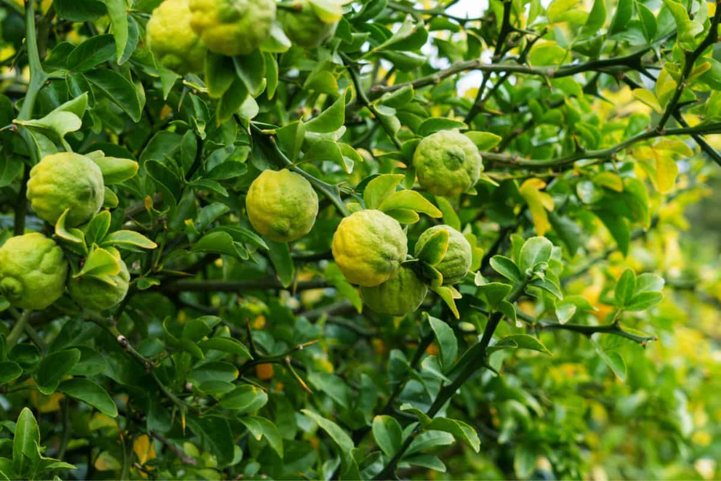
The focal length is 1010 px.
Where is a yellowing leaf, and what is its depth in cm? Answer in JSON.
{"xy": [537, 203], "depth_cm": 76.7}
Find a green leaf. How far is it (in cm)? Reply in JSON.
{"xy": [54, 124], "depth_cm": 51.5}
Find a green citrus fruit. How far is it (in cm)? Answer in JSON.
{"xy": [369, 247], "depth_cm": 52.7}
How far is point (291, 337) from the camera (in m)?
0.790
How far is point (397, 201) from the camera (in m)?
0.565
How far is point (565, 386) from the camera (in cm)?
101.8
